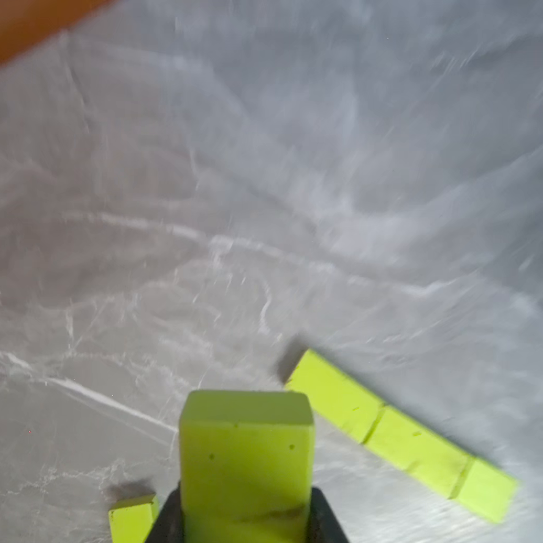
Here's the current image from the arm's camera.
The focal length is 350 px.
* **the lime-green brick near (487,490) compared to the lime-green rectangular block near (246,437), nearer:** lime-green rectangular block
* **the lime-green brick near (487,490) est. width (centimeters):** 3.1
